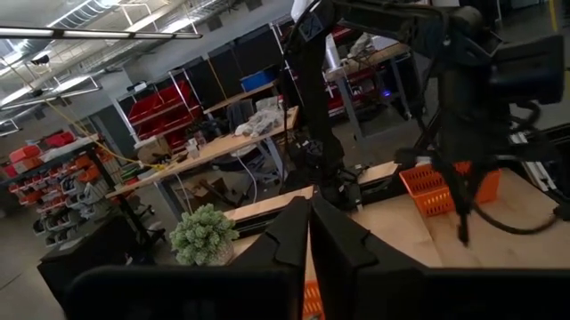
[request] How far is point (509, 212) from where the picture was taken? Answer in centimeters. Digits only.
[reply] 48.5
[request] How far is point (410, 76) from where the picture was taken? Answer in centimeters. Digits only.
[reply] 315.4
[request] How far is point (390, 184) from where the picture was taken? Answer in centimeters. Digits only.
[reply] 66.7
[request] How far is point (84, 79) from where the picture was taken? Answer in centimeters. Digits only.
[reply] 479.1
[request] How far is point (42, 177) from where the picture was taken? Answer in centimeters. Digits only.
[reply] 254.8
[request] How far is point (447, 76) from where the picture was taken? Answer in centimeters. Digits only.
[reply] 38.6
